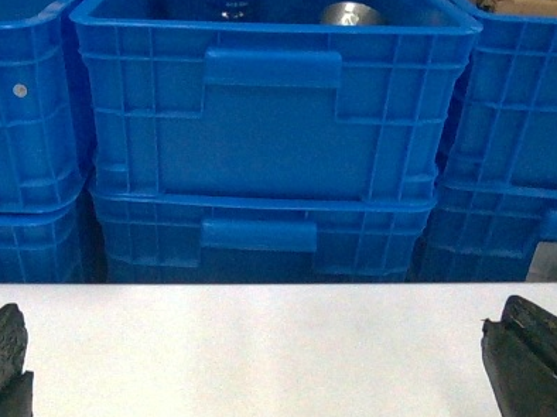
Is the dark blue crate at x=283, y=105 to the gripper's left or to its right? Right.
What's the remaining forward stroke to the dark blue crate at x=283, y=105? 35.1 centimetres.
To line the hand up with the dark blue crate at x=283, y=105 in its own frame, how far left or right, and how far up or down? Right by 4.9 centimetres, down by 10.9 centimetres.
